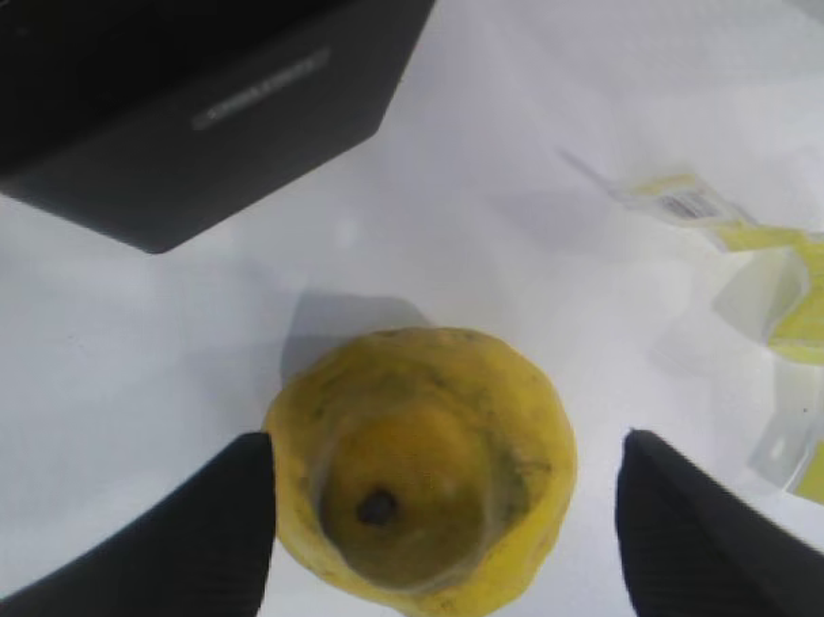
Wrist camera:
**To move the black box at [205, 110] closer to the middle of the picture, which way would it have to go, right or left?
(A) right (B) left**
A

**If someone accidentally deleted half the image and the part of the black box at [205, 110] survived, which half went, left or right?
(A) left (B) right**
B

